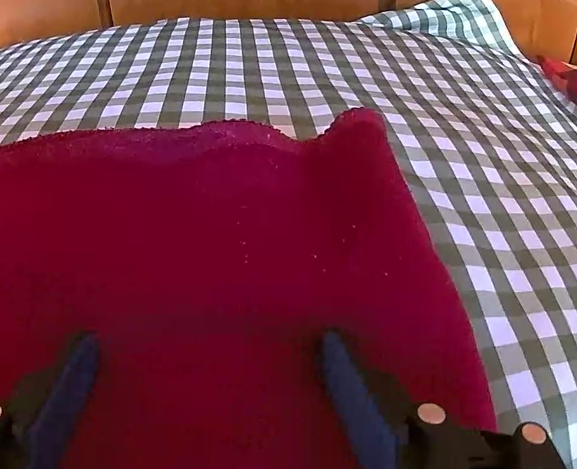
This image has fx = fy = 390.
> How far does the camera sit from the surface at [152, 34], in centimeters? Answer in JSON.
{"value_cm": 35.8}
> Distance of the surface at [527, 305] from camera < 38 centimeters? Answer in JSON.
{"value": true}
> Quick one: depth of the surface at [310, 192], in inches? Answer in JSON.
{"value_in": 6.3}
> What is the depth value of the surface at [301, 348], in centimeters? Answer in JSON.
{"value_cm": 11.5}
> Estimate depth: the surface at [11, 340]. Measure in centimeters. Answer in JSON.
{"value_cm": 10.1}
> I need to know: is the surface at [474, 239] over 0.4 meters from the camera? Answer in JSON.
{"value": false}
